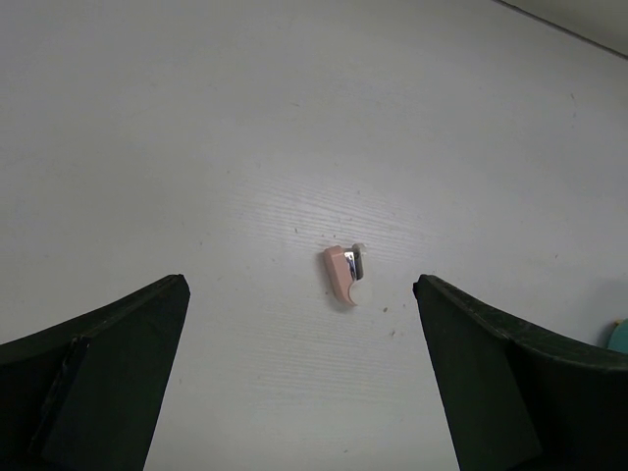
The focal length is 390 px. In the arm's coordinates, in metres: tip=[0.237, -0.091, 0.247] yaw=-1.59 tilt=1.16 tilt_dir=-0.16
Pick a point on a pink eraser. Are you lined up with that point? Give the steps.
Pink eraser: pixel (342, 276)
Where the gripper would land if lowered straight down: (233, 315)
Gap right in the picture ≈ 0.104 m
Gap up in the picture ≈ 0.039 m
Picture right, in the arm's axes = (cos(yaw), sin(yaw)) = (cos(-1.59), sin(-1.59)) = (-0.019, -1.000)
Picture up, in the arm's axes = (-sin(yaw), cos(yaw)) = (1.000, -0.019)
Move = gap right × picture right + gap up × picture up = 0.104 × (-0.019, -1.000) + 0.039 × (1.000, -0.019) = (0.037, -0.105) m
New position = tip + move = (0.237, -0.091) + (0.037, -0.105) = (0.274, -0.196) m
Length of the move = √(0.037² + (-0.105)²) = 0.111 m
Lined up (within 0.02 m)? 0.111 ≥ 0.02, so no
